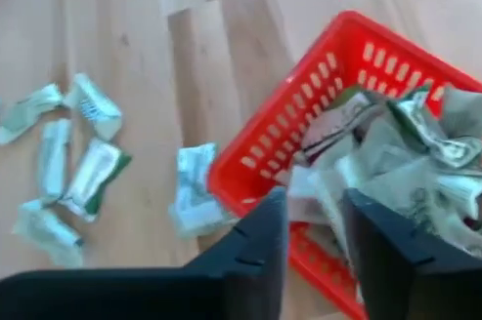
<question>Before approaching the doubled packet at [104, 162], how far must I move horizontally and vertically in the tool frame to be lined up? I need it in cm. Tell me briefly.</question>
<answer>Shift 13.8 centimetres left and 3.2 centimetres down.</answer>
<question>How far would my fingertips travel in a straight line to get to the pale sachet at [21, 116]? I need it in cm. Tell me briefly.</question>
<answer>Around 25.6 centimetres, I'd say.</answer>
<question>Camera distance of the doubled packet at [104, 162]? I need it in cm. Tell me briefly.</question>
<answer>Depth: 21.8 centimetres.</answer>
